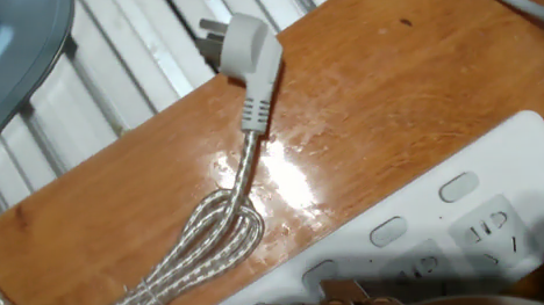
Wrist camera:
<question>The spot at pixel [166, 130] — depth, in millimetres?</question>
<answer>317 millimetres.</answer>
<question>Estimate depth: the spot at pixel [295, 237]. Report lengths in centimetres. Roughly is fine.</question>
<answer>31 centimetres.</answer>
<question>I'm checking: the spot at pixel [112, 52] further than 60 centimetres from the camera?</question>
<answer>No.</answer>
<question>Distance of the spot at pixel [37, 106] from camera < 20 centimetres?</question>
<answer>No.</answer>
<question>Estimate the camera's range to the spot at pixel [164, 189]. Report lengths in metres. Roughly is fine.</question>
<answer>0.31 metres.</answer>
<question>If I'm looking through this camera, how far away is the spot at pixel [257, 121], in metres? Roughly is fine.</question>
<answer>0.29 metres.</answer>
